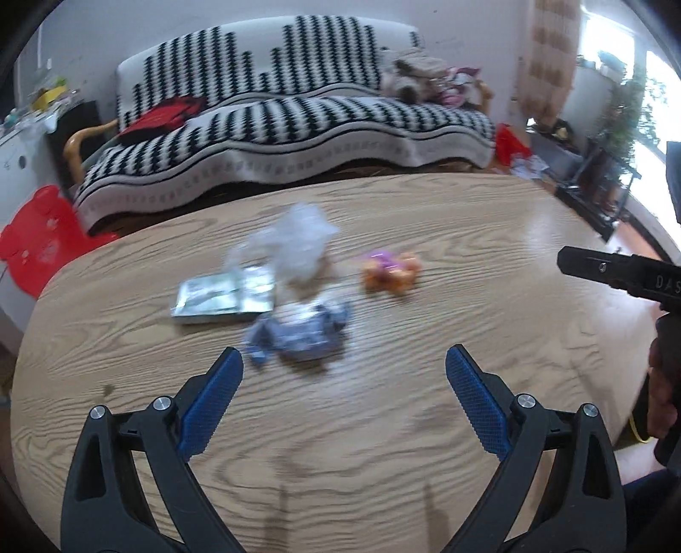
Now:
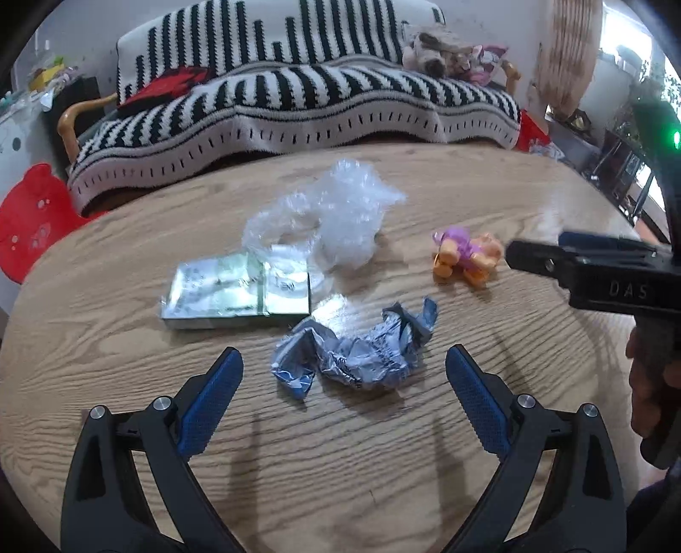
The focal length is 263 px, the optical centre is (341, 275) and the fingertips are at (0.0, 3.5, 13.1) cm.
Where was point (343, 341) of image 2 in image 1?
[283, 327]
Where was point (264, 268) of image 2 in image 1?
[240, 282]
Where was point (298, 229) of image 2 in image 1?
[265, 256]
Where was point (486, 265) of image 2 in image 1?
[403, 276]
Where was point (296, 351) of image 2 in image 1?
[257, 334]
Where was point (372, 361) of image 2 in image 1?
[299, 338]
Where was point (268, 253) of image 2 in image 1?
[244, 272]
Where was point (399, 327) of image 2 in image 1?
[321, 318]
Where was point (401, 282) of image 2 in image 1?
[339, 291]
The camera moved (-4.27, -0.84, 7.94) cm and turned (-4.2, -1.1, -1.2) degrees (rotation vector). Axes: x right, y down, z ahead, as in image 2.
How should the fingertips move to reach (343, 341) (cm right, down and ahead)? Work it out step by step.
Match in image 1: (283, 327)
Lens distortion: small
With the camera's turn undone = (283, 327) rotated by (4.2, 1.1, 1.2) degrees = (288, 306)
Disparity in x = 288 - 343 = -55 px
Pixels from centre = 288 - 341 = -53 px
Depth = (focal length * move right - pixels from centre * move ahead) / disparity = (263 * (-4.27) - (-53) * 7.94) / (-55) = (-1123.01 - (-420.82)) / (-55) = -702.19 / (-55) = 12.8 cm
Right of the camera = (x - centre x) * depth / focal length = (343 - 341) * 12.8 / 263 = 0.1 cm
Down from the camera = (y - centre y) * depth / focal length = (341 - 275) * 12.8 / 263 = 3.2 cm
Offset = (right, down, depth) - fingertips = (0.1, 3.2, 12.8) - (0.0, 3.5, 13.1) = (0.1, -0.3, -0.3) cm
If I closed now, would that point be between the fingertips? yes
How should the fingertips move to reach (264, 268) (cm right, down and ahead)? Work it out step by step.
Match in image 1: (240, 282)
Lens distortion: too large to triangulate
Estimated depth ≈ 17.9 cm
Right of the camera ≈ -5.4 cm
Down from the camera ≈ -0.5 cm
Offset = (right, down, depth) - fingertips = (-5.4, -0.5, 17.9) - (0.0, 3.5, 13.1) = (-5.4, -4.0, 4.8) cm
If I closed now, would that point be between the fingertips? no
